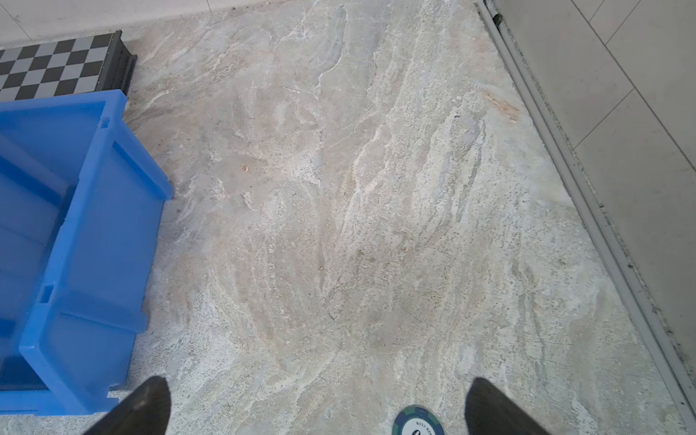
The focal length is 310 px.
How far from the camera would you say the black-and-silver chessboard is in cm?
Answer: ~38.2 cm
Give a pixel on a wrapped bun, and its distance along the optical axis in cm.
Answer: Not in view
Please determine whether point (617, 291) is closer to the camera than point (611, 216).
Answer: Yes
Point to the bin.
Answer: (88, 233)
